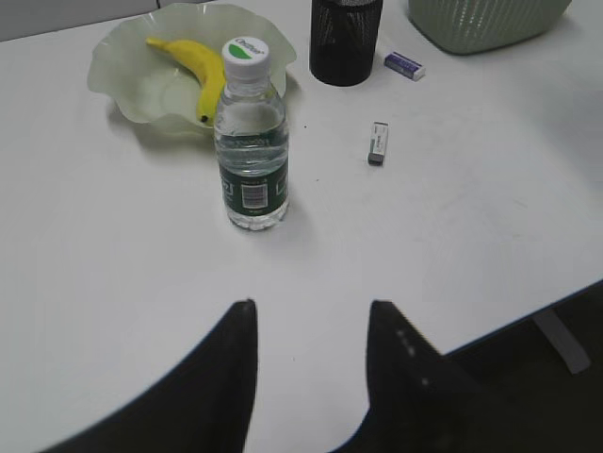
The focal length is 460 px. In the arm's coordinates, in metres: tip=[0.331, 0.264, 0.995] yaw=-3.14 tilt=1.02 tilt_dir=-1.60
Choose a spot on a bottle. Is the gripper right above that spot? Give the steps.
Bottle: at (250, 142)
Where the gripper would land: below the picture
Gap right in the picture ~ -0.037 m
Gap up in the picture ~ 0.197 m
Picture right, in the arm's axes = (cos(yaw), sin(yaw)) = (cos(-3.14), sin(-3.14)) = (-1.000, -0.002)
Picture up, in the arm's axes = (-sin(yaw), cos(yaw)) = (0.002, -1.000)
Move = gap right * picture right + gap up * picture up = -0.037 * (-1.000, -0.002) + 0.197 * (0.002, -1.000) = (0.037, -0.197) m
Goal = tip + move = (0.331, 0.264) + (0.037, -0.197) = (0.368, 0.067) m
Length of the move = sqrt(0.037**2 + (-0.197)**2) = 0.200 m
Lined up (within 0.02 m)? 0.200 >= 0.02, so no
